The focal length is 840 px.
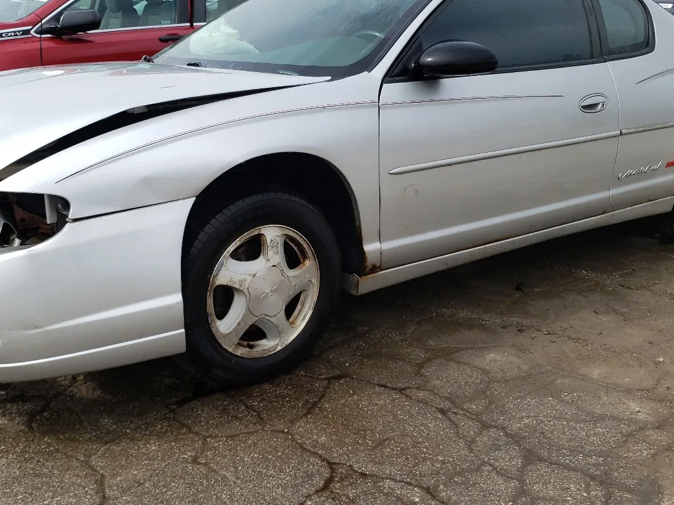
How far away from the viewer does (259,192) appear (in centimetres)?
288

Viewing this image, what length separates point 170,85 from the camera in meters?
2.92

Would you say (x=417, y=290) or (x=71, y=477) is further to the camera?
(x=417, y=290)

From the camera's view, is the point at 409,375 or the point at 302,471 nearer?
the point at 302,471

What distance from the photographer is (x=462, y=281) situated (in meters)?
4.24

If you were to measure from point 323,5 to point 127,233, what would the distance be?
1682 millimetres

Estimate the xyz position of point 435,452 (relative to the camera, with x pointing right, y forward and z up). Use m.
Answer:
(0.30, 2.64, -0.61)

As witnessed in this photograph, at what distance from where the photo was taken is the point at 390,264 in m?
3.30

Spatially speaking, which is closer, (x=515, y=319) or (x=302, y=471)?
(x=302, y=471)

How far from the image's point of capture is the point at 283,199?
2899 mm

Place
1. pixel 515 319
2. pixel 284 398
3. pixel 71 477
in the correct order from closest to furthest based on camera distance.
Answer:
pixel 71 477, pixel 284 398, pixel 515 319

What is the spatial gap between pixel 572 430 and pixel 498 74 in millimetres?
1536

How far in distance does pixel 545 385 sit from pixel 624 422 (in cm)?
33

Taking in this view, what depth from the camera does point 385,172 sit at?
10.3ft

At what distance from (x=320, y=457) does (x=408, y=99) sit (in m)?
1.40

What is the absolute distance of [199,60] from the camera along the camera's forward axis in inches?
144

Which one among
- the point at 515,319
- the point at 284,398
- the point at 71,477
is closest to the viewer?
the point at 71,477

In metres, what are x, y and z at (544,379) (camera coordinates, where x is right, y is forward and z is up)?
(0.76, 3.16, -0.47)

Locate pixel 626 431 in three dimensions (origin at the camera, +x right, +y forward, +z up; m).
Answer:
(0.93, 2.79, -0.58)

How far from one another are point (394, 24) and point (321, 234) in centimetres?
95

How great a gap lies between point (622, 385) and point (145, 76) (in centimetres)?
210

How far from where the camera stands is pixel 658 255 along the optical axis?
15.5 ft

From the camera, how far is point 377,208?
3162 mm
